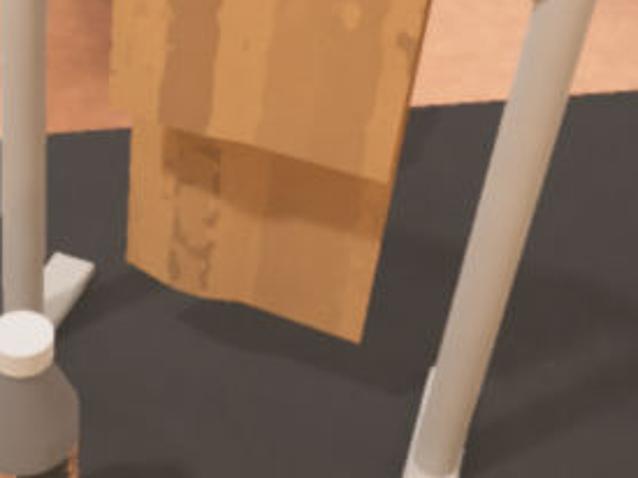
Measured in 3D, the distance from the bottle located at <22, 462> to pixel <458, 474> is 27.8 centimeters.
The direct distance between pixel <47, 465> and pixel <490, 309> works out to 24.0 centimeters.
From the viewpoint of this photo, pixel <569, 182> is 98.7 centimeters away.
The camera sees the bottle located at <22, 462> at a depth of 53.4 centimeters.
